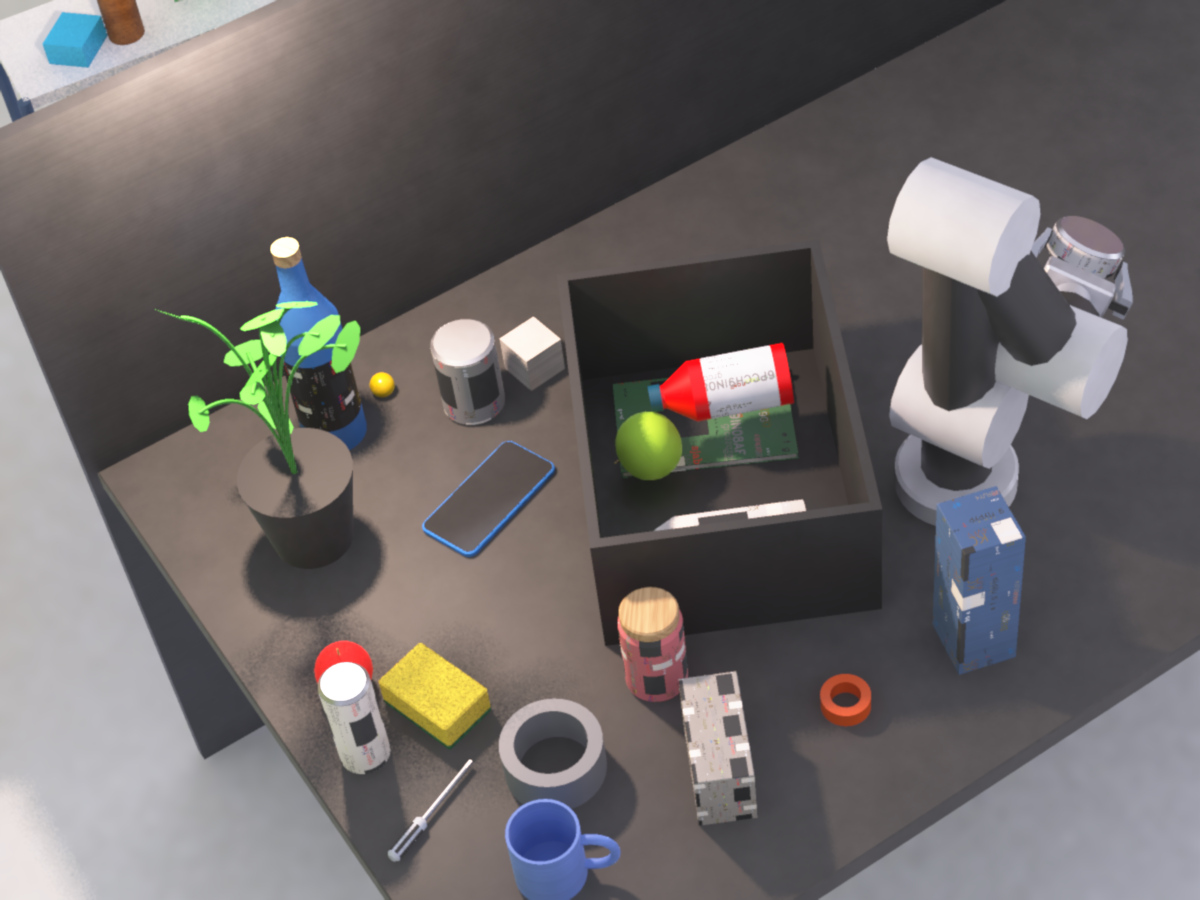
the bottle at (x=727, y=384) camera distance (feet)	8.1
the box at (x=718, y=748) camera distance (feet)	7.3
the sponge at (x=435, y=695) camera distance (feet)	7.7
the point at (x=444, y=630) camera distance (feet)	8.0
